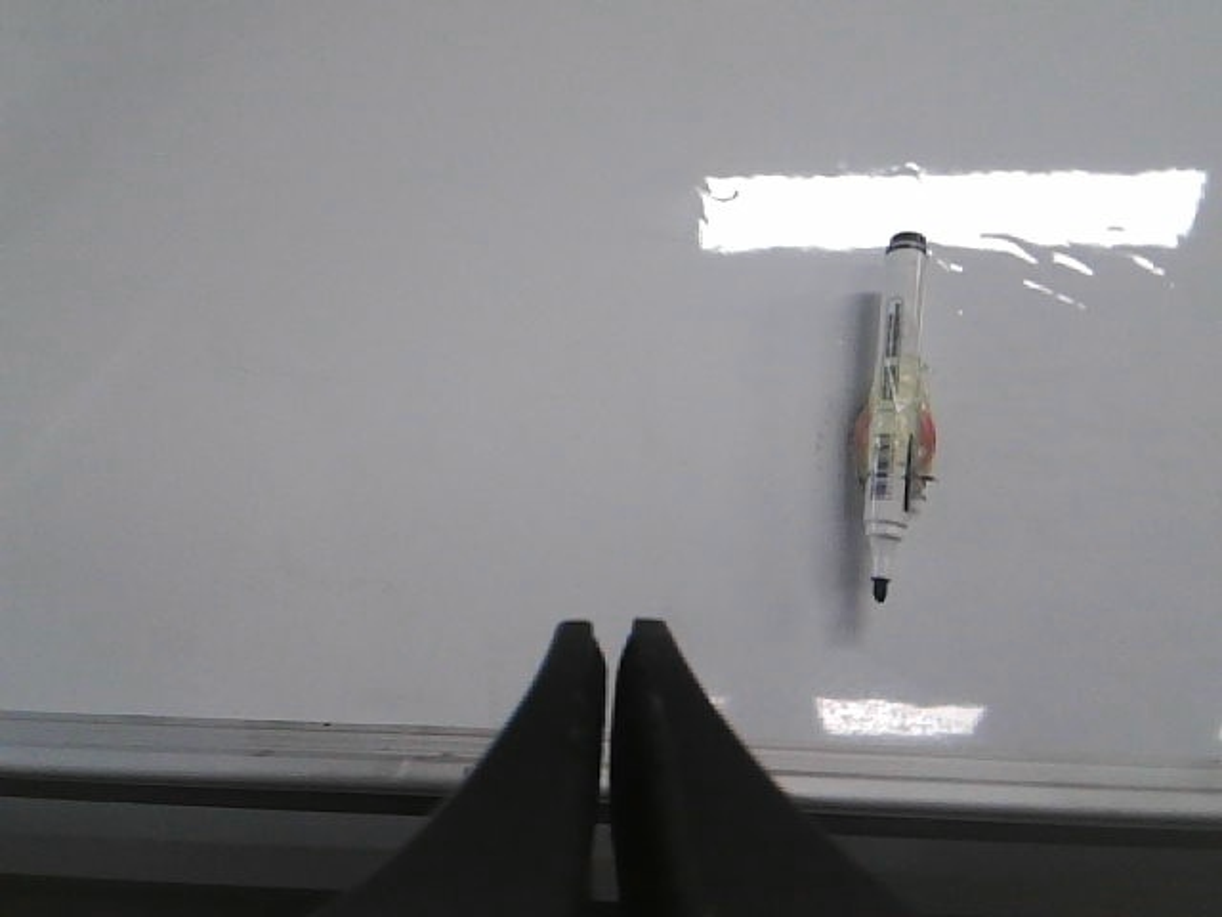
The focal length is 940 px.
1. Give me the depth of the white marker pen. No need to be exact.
33 cm
